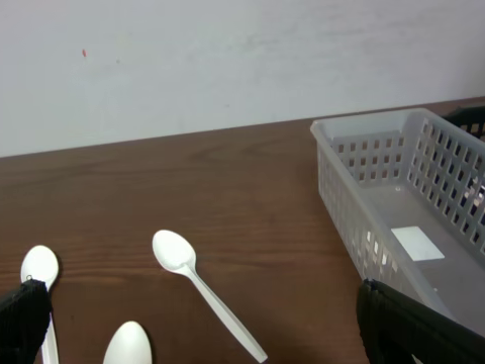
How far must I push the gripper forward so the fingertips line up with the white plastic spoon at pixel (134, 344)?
around 10.4 centimetres
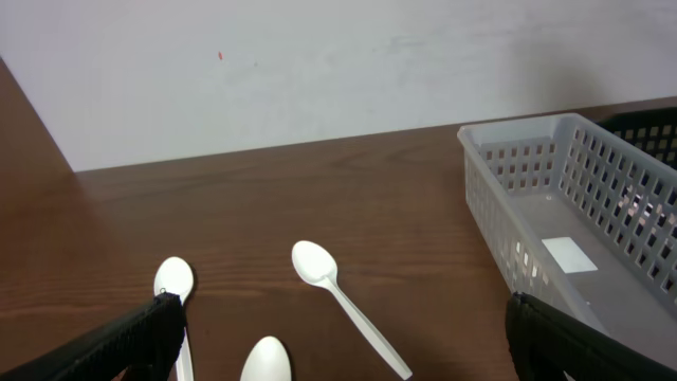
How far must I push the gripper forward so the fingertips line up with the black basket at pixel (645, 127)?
around 27.0 centimetres
